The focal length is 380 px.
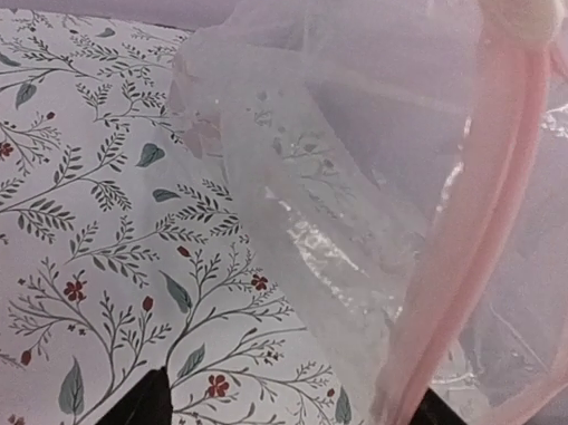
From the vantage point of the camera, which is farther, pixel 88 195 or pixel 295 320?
pixel 295 320

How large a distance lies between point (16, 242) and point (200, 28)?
0.379 meters

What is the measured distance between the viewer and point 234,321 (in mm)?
257

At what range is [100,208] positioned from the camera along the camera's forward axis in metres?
0.240

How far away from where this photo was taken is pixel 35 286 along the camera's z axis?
0.186 meters

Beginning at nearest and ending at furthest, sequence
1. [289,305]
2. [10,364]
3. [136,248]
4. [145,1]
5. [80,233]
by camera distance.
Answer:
1. [10,364]
2. [80,233]
3. [136,248]
4. [289,305]
5. [145,1]

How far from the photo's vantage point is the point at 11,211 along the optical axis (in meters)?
0.198

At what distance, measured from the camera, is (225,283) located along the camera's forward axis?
270 millimetres

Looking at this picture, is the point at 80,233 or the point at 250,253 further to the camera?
the point at 250,253

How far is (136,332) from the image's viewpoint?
0.693ft

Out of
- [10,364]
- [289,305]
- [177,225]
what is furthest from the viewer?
[289,305]

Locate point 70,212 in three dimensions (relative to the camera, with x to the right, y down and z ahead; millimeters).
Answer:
(-140, 1, 224)

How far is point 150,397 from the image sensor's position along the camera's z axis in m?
0.079

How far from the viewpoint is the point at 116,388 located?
0.607 ft

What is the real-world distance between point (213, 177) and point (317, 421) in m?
0.213

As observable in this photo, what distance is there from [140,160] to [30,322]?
0.500 ft

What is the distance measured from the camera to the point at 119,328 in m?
0.206

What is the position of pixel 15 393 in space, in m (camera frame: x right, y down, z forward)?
(-0.139, 0.096, 0.149)

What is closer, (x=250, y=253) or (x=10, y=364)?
(x=10, y=364)

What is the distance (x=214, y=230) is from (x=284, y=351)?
0.106m

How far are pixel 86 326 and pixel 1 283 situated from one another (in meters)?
0.056

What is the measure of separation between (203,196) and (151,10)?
0.871ft

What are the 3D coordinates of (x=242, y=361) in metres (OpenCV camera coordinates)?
(-0.028, 0.101, 0.243)
